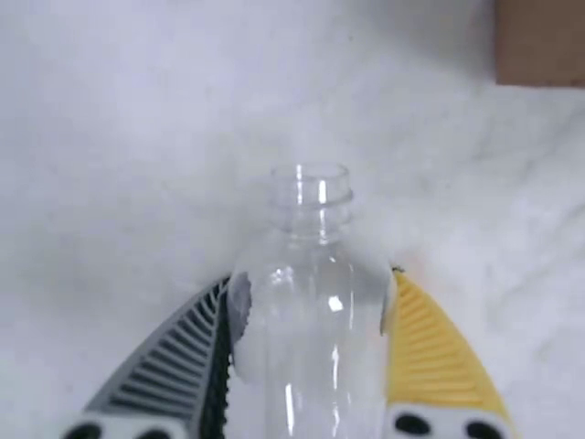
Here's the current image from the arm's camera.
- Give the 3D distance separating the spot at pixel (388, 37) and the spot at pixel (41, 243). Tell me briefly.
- Approximately 115 mm.
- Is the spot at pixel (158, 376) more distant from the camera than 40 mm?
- Yes.
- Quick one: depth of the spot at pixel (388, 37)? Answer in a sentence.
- The camera is 106 mm from the spot at pixel (388, 37).
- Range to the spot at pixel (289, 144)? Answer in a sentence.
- It's 114 mm away.
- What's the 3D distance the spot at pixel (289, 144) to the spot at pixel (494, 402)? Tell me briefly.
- Looks like 79 mm.
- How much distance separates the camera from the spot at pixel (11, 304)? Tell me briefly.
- Estimated at 131 mm.
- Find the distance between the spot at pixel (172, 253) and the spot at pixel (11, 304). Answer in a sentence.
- The distance is about 56 mm.
